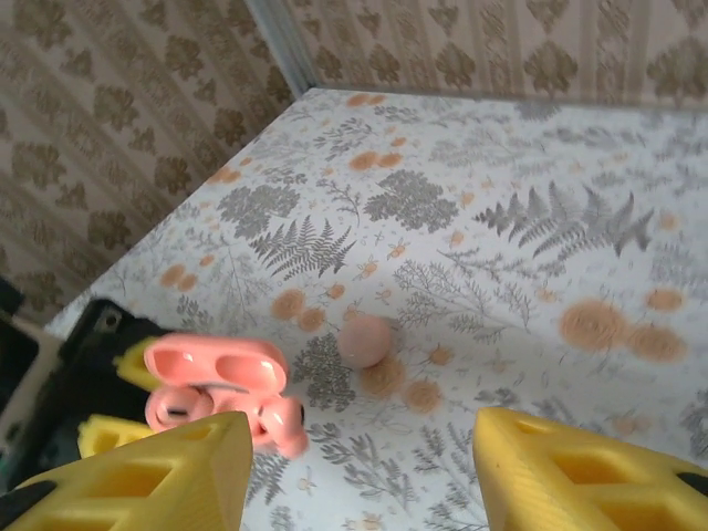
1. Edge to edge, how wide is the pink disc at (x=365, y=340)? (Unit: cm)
4.9 cm wide.
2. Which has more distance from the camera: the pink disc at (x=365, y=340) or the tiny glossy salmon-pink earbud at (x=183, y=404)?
The pink disc is further.
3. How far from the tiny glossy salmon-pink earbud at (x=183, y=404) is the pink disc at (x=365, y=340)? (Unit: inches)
approx 8.7 in
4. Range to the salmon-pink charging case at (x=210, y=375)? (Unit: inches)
About 6.9 in.
